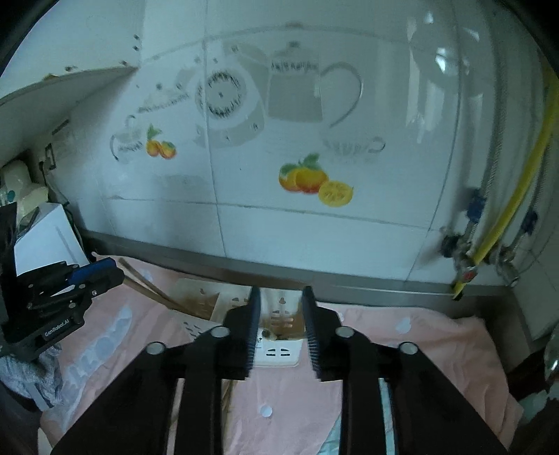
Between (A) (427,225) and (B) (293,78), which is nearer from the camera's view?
(B) (293,78)

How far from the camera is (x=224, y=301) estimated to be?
0.303 meters

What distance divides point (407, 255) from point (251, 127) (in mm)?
299

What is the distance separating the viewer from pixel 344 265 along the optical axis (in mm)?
341

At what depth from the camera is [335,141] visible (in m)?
0.235

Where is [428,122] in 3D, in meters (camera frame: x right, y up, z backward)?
(0.183, 0.141, -0.187)

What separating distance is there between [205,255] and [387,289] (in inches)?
13.18

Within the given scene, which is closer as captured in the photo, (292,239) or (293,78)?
(293,78)

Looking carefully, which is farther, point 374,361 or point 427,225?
point 427,225

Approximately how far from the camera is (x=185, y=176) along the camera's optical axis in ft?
0.999

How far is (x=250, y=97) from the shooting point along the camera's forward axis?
222 mm

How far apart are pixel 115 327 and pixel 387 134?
61.0 centimetres

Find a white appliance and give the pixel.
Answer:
[45,238]

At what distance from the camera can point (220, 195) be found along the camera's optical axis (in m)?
0.313

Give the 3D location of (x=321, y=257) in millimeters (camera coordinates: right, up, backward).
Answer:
(69, -31, -341)

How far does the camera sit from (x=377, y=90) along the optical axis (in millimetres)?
185

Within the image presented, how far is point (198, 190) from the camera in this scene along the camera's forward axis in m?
0.315

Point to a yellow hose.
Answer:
(517,196)

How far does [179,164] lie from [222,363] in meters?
0.308
